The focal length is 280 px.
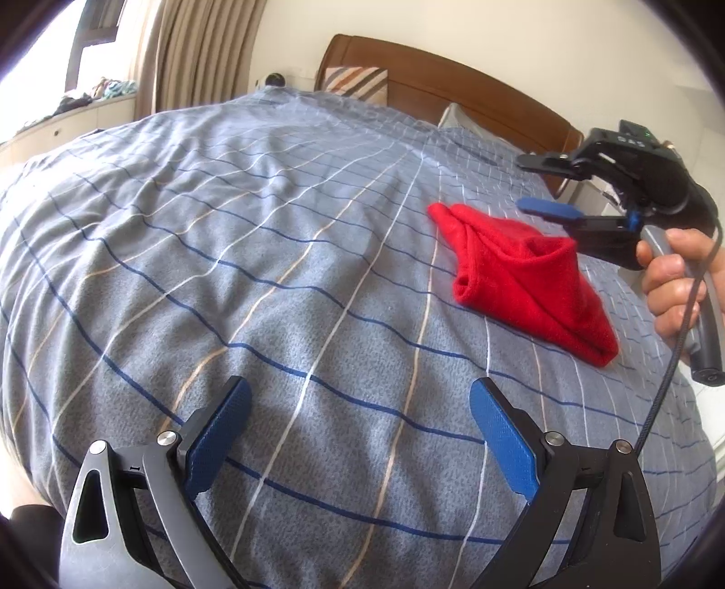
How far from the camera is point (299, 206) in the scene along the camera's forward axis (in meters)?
0.24

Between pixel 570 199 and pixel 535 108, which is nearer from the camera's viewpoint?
pixel 535 108

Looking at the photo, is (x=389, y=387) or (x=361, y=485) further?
(x=389, y=387)

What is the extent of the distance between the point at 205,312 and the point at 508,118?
1.88 metres

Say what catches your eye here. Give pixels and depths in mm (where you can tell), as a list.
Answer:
- wooden headboard (453,95): 1281 mm
- blue-grey checked bedspread (272,254): 183 mm
- red knit sweater (521,277): 198 mm
- black cable (671,363)

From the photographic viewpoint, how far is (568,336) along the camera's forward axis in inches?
7.45

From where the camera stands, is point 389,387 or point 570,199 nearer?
point 389,387

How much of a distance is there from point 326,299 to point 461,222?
19.3 cm

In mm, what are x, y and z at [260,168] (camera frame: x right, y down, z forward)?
(-117, -157, 291)

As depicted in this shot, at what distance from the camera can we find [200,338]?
0.12m

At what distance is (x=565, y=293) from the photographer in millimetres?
184

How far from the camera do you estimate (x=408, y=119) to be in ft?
3.67

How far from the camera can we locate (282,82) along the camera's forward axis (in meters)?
1.46

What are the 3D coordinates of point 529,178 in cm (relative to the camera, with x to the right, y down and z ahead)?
(85.4, -61.4, 111.6)

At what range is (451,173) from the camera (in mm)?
585

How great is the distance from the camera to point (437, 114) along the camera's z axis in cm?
136.7

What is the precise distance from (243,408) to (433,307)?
5.33 inches

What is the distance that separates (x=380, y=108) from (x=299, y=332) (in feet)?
4.38
